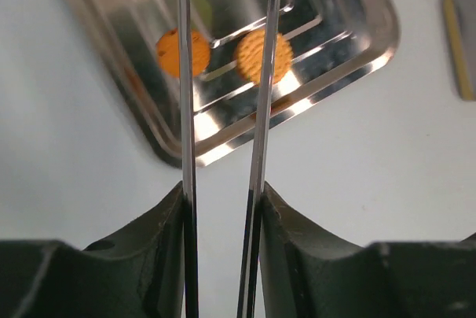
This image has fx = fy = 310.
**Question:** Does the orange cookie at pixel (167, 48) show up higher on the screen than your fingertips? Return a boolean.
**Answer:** True.

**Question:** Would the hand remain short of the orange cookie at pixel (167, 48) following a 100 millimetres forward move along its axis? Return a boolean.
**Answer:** true

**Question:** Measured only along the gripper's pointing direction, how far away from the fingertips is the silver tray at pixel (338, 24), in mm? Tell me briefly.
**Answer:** Around 193 millimetres forward.

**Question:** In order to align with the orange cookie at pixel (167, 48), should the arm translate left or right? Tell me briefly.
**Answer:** Left.

